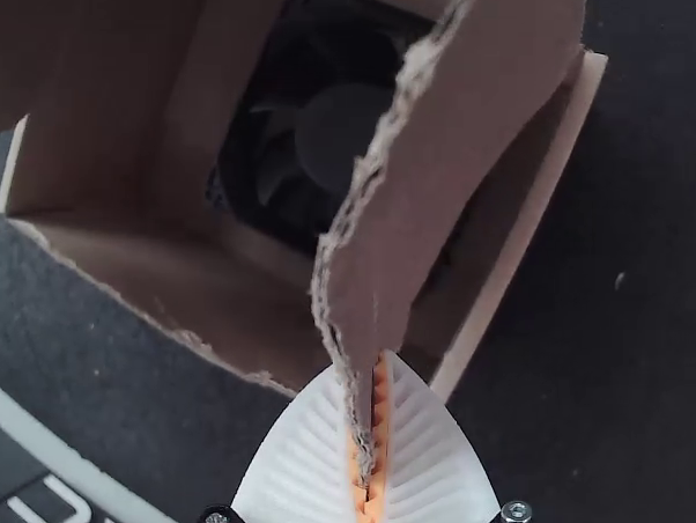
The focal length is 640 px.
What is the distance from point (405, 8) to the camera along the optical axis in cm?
23.2

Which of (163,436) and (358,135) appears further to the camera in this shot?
(163,436)

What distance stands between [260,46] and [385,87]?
6.5 cm

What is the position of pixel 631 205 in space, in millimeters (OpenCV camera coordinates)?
(110, -22, 225)

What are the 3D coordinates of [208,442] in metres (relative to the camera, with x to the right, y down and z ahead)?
(-0.069, 0.089, 0.298)

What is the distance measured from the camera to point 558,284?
0.238 meters

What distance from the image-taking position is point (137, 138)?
10.64 inches

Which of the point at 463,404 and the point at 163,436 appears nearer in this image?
the point at 463,404

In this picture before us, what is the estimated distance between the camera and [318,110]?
0.792 ft

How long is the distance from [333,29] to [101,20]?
0.095 m

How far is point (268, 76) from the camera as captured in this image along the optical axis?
248mm

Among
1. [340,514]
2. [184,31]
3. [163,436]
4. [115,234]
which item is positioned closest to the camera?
[340,514]

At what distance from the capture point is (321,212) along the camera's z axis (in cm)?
25.8

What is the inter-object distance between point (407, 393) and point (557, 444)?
14.0 centimetres

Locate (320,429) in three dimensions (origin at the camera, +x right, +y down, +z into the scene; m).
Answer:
(-0.006, 0.035, 0.128)

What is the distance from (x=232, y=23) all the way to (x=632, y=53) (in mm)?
174

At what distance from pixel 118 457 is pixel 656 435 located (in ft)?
0.903

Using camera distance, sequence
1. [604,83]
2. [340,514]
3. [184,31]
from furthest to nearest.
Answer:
1. [184,31]
2. [604,83]
3. [340,514]

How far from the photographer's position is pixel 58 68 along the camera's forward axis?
0.203 m

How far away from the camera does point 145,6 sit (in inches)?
9.21

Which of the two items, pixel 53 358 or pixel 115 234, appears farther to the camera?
pixel 53 358

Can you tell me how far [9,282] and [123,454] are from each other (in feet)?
0.403

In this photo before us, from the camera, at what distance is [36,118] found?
0.202 metres
